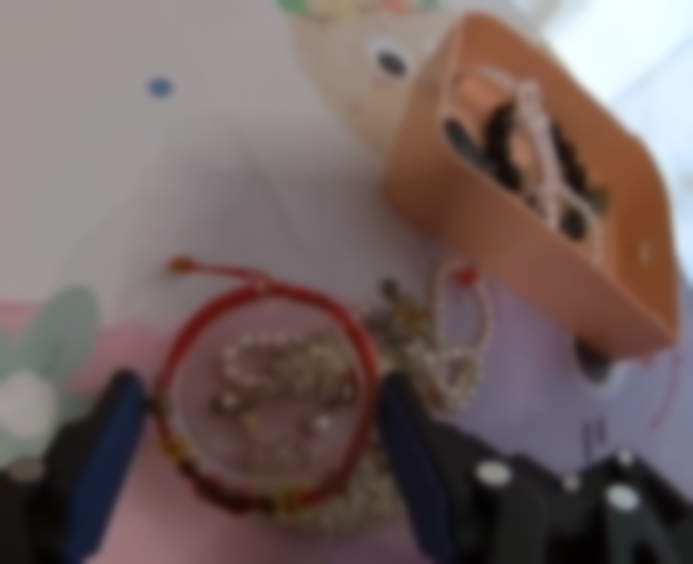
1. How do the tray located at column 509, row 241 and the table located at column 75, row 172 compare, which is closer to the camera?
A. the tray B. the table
B.
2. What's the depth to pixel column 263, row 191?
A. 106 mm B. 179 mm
B.
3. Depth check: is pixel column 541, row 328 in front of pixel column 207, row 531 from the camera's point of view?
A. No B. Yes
A.
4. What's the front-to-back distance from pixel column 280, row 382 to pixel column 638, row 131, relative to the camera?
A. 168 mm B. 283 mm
A.
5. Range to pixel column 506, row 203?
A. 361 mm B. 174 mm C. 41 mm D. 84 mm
B.
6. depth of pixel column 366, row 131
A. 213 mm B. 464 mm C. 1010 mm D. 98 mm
A.
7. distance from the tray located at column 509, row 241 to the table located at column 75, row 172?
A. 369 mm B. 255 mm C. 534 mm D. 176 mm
D.
